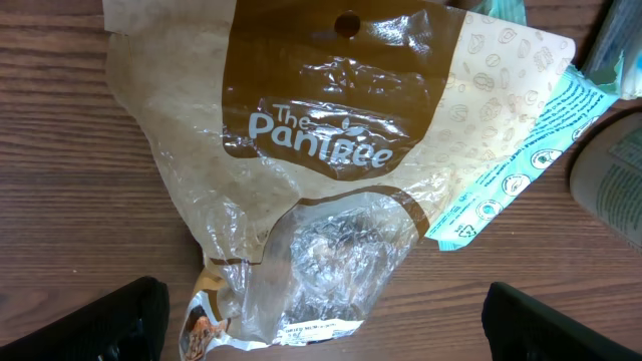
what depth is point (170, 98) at 10.3 cm
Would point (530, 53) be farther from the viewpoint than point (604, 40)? no
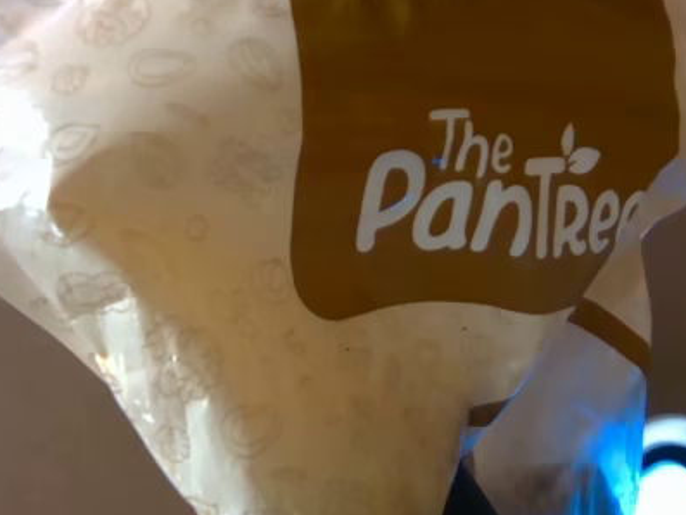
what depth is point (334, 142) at 6.8 cm
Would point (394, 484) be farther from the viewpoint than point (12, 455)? no
